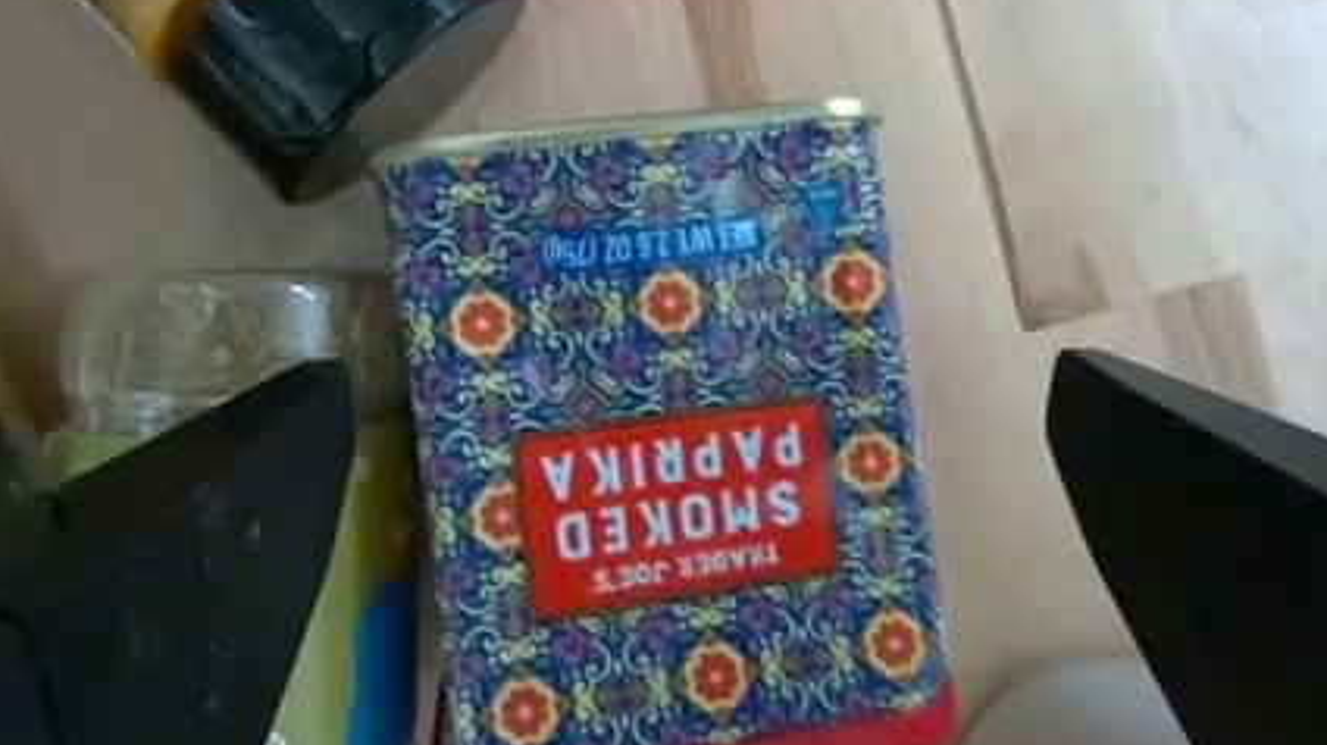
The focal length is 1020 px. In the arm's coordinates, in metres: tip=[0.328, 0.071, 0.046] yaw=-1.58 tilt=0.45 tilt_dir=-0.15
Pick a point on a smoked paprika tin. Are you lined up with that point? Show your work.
Smoked paprika tin: pixel (683, 433)
Where the gripper would land: (715, 402)
Offset right in the picture ~ -0.004 m
Offset up in the picture ~ -0.004 m
Picture right, in the arm's axes = (cos(yaw), sin(yaw)) = (cos(-1.58), sin(-1.58)) = (-0.009, -1.000)
Picture up, in the arm's axes = (-sin(yaw), cos(yaw)) = (1.000, -0.009)
Move = offset right * picture right + offset up * picture up = -0.004 * (-0.009, -1.000) + (-0.004) * (1.000, -0.009) = (-0.004, 0.004) m
New position = tip + move = (0.328, 0.071) + (-0.004, 0.004) = (0.324, 0.075) m
Distance to move = sqrt((-0.004)**2 + 0.004**2) = 0.006 m
Lined up (within 0.02 m)? 0.006 < 0.02, so yes
